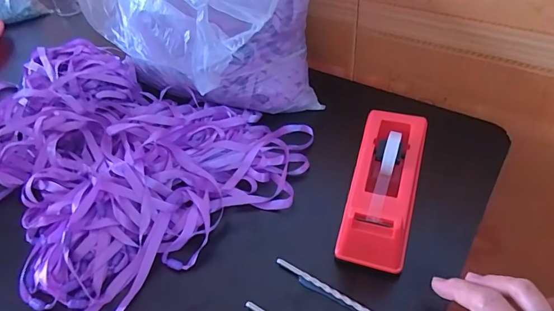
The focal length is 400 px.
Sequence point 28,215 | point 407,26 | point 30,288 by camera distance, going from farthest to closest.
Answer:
point 407,26, point 28,215, point 30,288

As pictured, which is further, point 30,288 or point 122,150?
point 122,150

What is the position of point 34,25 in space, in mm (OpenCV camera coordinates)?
(-532, -286, 880)

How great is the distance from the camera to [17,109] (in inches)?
19.83

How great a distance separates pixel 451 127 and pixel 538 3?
0.543 ft

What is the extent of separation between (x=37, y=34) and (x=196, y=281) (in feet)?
2.58

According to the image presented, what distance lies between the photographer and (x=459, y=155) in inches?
18.36

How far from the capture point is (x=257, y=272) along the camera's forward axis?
373 mm

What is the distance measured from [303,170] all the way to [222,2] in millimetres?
200

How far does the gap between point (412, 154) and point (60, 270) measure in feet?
1.12

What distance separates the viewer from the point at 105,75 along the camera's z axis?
528 mm

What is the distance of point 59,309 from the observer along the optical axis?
37.1 centimetres

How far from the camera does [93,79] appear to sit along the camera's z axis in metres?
0.53

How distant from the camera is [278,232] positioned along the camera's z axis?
1.364 ft

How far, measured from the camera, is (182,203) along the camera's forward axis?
1.393ft

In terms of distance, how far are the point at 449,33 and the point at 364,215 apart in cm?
27.8

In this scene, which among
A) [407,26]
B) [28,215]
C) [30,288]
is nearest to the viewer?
[30,288]

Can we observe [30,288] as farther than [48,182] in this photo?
No

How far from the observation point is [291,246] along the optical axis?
411mm

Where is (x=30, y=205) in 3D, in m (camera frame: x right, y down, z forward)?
(-0.262, 0.053, 0.426)

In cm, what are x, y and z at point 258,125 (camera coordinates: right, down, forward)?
(-2.3, -3.8, 50.8)

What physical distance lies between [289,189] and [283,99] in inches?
5.31

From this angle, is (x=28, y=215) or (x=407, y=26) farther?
(x=407, y=26)
